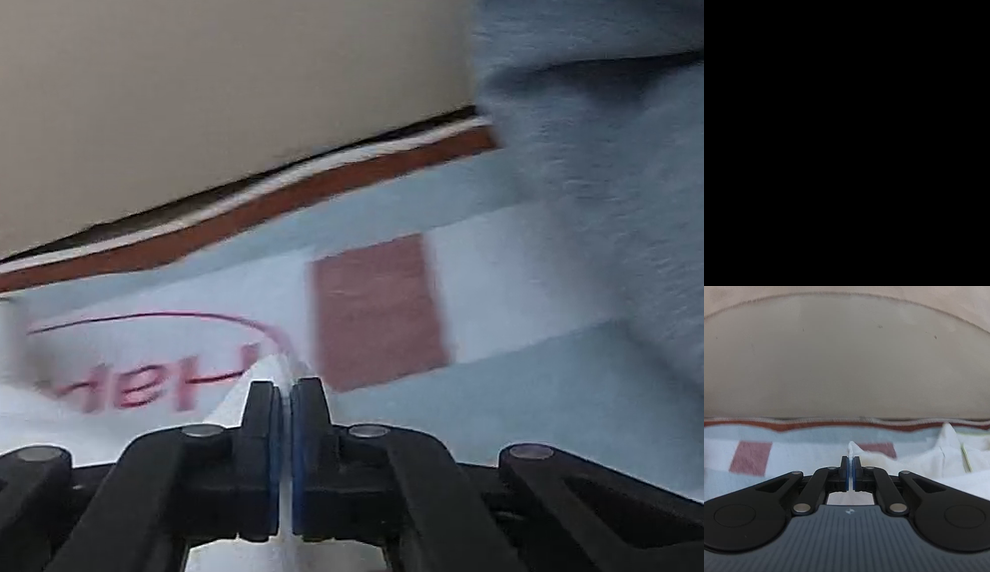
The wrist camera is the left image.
nearer the camera, pixel (661, 537) or pixel (215, 373) - Pixel (661, 537).
viewer distance to pixel (702, 413) - 0.178 metres.
lens-to-pixel (260, 454) distance - 0.100 metres.
pixel (319, 215) or pixel (332, 444) farther away - Pixel (319, 215).
distance from camera to pixel (109, 37) - 0.255 metres.
